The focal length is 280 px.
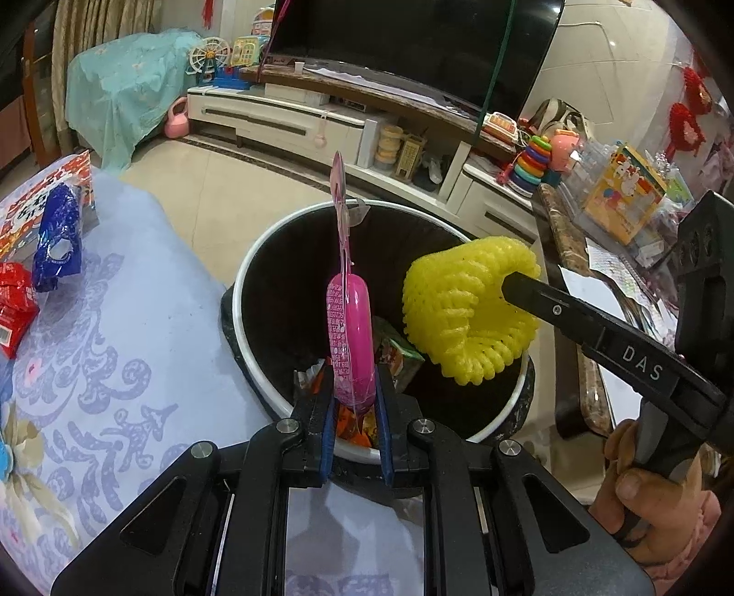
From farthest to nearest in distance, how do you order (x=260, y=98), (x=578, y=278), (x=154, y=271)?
(x=260, y=98)
(x=578, y=278)
(x=154, y=271)

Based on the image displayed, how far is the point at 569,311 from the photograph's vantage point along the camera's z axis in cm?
10.3

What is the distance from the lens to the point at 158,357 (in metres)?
0.135

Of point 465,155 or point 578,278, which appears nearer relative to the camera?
point 578,278

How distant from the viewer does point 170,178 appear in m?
1.030

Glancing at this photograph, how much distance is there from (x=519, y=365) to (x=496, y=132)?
3.143 feet

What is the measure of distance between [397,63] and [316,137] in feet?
1.544

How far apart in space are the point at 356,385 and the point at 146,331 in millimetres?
146

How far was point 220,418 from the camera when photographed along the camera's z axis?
0.413 feet

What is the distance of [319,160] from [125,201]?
1029mm

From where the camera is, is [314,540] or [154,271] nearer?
[314,540]

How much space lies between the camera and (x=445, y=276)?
0.129 m

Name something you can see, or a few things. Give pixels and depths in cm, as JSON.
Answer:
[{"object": "bin", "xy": [250, 293], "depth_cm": 16.3}, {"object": "floral-clothed table", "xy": [137, 366], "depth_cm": 12.9}]

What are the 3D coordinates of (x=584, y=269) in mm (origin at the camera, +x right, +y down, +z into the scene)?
(402, -59, 368)

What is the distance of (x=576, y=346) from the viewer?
283mm

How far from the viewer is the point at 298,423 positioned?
7.5cm

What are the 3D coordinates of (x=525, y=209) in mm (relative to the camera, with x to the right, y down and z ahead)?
(601, -327, 816)

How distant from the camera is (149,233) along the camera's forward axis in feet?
0.644
